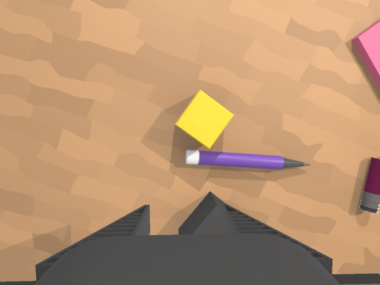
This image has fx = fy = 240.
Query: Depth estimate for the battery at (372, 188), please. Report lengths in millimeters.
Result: approximately 223 mm
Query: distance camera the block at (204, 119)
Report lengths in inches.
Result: approximately 7.3 in
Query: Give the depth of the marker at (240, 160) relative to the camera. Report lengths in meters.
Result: approximately 0.210 m
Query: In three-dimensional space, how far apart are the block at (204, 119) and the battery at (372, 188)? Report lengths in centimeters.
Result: approximately 17.1 cm
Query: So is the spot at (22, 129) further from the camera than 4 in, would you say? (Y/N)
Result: Y
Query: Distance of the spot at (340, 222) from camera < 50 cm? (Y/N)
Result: Y
